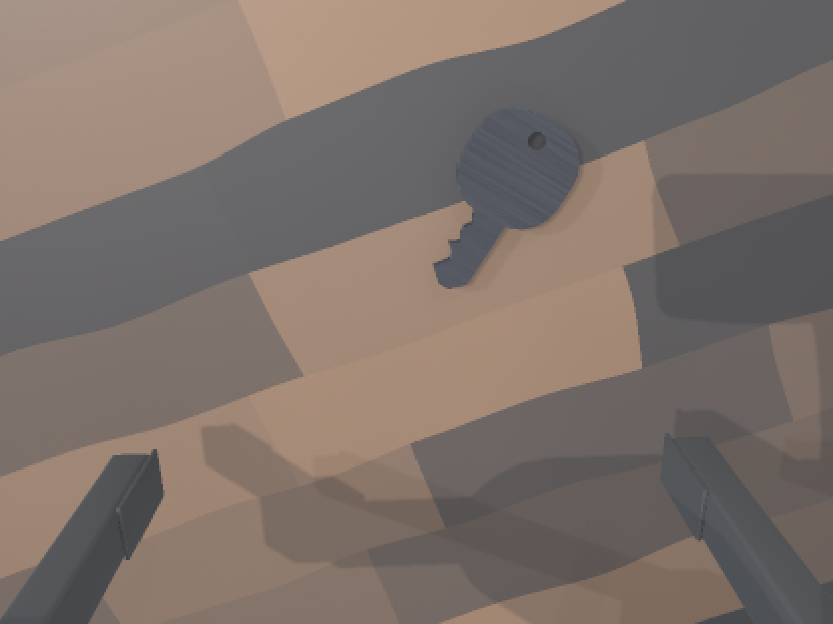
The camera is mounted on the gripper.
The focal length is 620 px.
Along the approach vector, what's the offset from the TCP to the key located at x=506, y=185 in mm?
18 mm.
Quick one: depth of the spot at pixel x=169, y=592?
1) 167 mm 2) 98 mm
1)
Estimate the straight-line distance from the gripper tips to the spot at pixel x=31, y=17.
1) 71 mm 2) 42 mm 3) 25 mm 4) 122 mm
4)
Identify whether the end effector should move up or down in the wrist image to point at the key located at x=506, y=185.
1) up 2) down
1)
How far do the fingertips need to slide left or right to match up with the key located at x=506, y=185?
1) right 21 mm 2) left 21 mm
1)
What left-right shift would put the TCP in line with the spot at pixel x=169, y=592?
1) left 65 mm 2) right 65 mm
1)
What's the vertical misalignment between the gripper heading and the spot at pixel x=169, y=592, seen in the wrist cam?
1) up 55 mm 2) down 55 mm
2)
